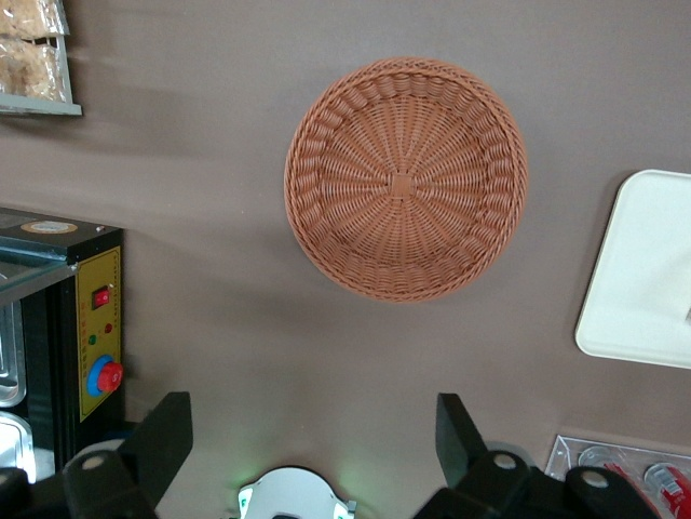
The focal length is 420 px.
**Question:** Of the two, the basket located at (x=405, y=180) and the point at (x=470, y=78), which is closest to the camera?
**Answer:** point at (x=470, y=78)

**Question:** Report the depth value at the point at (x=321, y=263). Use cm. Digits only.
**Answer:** 54.1

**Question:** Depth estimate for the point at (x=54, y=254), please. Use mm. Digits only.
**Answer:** 480

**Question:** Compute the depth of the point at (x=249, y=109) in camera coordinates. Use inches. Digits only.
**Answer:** 21.4

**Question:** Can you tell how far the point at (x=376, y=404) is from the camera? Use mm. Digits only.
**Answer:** 654

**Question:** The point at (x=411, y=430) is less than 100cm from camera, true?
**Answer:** Yes.

